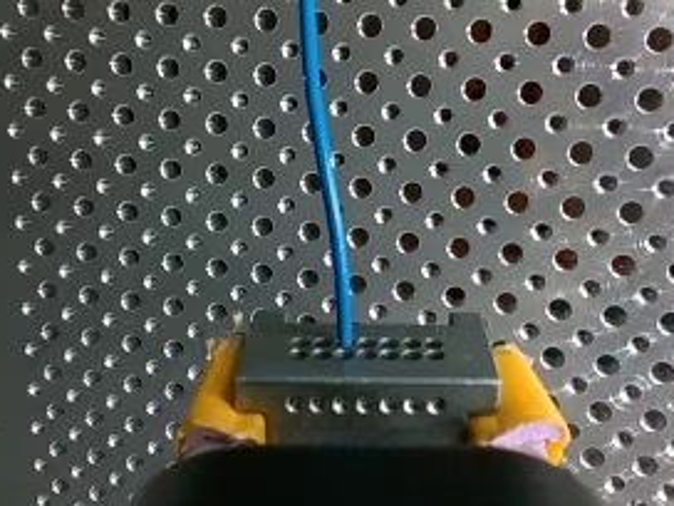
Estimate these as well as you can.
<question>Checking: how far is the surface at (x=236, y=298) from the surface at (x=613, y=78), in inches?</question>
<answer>6.7 in.</answer>
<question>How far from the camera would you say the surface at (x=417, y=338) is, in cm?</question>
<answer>12.1 cm.</answer>
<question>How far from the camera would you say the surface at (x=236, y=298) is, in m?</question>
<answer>0.318 m.</answer>
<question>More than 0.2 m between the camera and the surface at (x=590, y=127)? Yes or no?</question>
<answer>Yes.</answer>
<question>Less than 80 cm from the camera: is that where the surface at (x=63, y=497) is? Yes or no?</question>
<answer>Yes.</answer>
